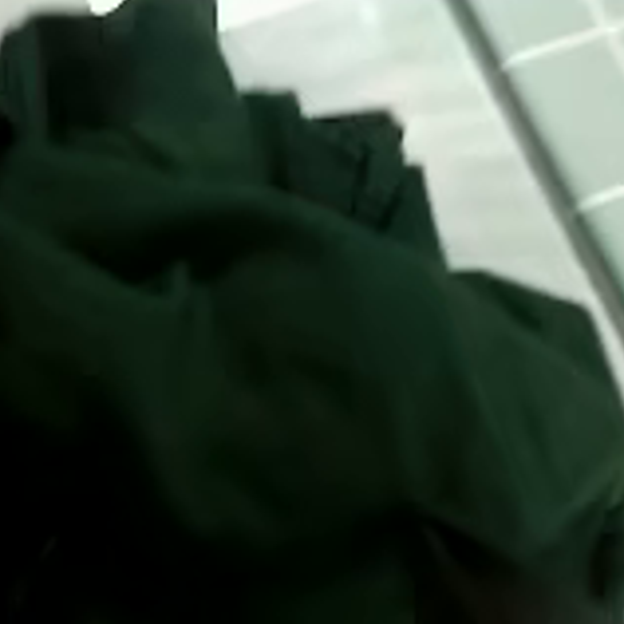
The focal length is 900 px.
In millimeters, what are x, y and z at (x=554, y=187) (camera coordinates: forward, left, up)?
(290, -74, 38)

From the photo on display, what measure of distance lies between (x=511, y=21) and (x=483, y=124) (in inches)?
1.46

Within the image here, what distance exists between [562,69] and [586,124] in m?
0.02

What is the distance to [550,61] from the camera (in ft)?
0.99

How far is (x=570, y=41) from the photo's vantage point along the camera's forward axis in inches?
11.95

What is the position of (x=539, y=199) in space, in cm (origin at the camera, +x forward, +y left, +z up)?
(28.8, -6.9, 3.4)

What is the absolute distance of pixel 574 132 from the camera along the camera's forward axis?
296mm

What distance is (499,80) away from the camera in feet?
0.98

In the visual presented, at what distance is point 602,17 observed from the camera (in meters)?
0.31

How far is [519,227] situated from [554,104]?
0.04 m

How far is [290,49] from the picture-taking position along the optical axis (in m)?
0.29

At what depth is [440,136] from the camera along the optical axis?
0.953 feet

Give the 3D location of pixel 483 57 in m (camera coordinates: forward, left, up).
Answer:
(0.300, -0.054, 0.081)

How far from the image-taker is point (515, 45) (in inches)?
11.88

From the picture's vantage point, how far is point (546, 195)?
0.29m
